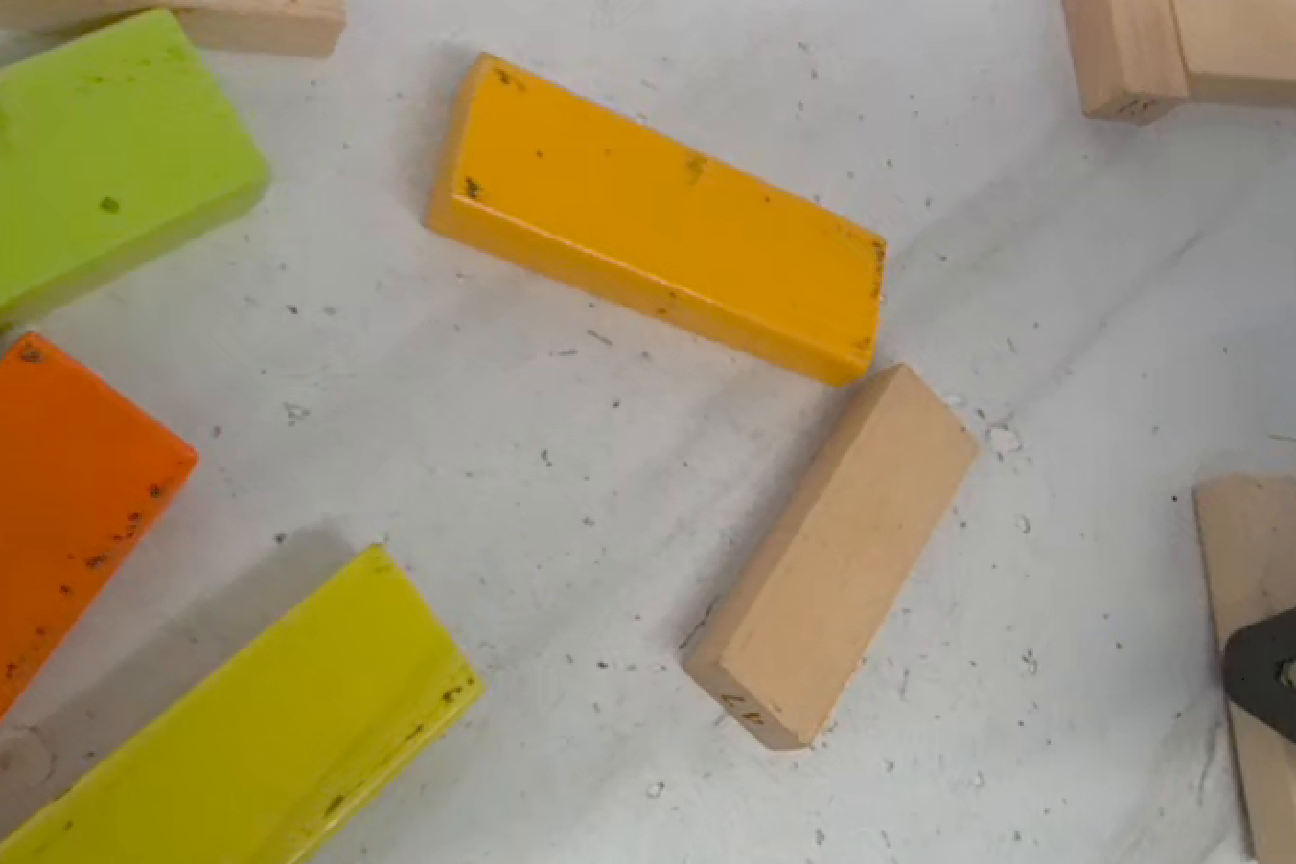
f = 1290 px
1. Tell me the width of the plain wooden block at (815,594) in the real world. Use cm. Just the number.
3
2. How long is it, the plain wooden block at (815,594) in cm? Just the number.
8
